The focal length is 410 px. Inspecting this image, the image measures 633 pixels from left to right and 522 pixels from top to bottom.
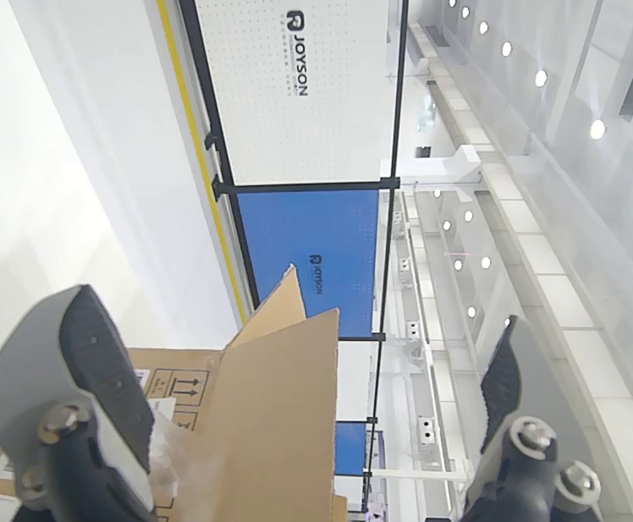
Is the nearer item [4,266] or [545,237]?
[4,266]

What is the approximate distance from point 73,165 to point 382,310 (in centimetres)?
303.1

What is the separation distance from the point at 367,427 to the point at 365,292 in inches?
81.27

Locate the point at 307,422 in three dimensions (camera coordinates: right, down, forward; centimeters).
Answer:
(-0.5, 10.0, 24.4)

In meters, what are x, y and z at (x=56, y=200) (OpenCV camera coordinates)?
(-0.240, -0.057, 0.366)

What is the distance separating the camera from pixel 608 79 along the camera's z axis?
6355 millimetres

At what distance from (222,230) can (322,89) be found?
1.118 metres

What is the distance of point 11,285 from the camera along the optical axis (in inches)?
12.29

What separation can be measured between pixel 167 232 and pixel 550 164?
763.1 cm

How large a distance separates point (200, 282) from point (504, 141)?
27.290 feet

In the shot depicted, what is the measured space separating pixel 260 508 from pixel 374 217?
2.575 m

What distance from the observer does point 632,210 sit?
5.845 meters

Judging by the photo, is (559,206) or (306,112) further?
(559,206)

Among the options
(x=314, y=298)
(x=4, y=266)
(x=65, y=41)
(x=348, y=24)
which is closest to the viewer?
(x=4, y=266)

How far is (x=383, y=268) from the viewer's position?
301.0cm

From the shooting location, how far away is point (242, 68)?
7.278 ft

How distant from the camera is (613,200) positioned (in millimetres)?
6180

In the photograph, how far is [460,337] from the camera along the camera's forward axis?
29.123 feet

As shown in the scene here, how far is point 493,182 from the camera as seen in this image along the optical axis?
8.265 meters

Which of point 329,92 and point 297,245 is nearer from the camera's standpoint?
point 329,92

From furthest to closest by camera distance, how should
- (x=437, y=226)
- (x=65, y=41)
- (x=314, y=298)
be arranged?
1. (x=437, y=226)
2. (x=314, y=298)
3. (x=65, y=41)

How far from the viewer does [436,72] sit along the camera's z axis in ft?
31.862

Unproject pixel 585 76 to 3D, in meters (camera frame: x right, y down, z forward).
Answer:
(4.403, -3.040, 6.827)
